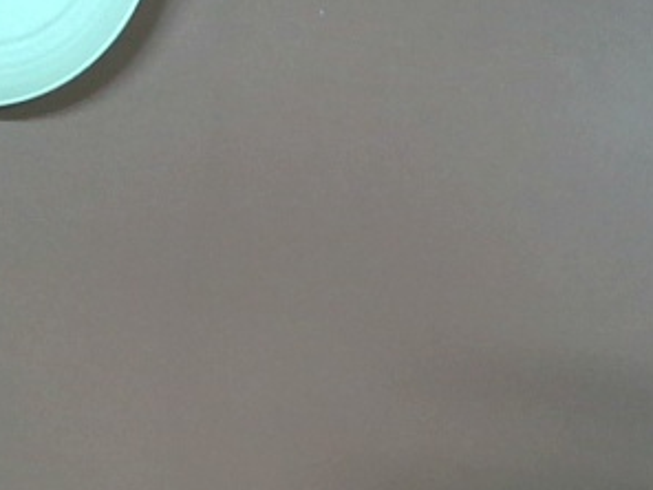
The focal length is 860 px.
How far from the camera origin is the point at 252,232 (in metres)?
0.539

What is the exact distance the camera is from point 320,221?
540 mm

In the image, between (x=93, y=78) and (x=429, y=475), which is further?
(x=429, y=475)

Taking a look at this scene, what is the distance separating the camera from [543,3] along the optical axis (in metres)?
0.528

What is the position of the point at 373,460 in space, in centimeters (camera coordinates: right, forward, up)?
(3.1, 56.1, -14.3)

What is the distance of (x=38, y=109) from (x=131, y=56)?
0.066 m

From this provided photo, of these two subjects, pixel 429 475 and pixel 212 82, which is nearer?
pixel 212 82

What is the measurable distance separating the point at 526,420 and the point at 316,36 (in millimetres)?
278

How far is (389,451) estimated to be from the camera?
56.1 centimetres

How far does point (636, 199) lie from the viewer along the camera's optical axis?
546 millimetres

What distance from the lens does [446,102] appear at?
53.4cm

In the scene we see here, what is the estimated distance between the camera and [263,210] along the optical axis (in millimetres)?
538

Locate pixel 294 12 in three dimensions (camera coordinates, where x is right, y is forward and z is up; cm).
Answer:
(-2.0, 52.3, 13.8)

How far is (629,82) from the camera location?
1.760 ft

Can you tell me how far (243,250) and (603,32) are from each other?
0.252 meters

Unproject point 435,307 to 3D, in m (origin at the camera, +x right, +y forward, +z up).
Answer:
(0.069, 0.550, -0.041)

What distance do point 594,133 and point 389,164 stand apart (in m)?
0.126

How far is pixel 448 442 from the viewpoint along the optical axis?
0.562 meters

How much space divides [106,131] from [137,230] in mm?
64

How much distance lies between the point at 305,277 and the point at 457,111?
0.451 feet
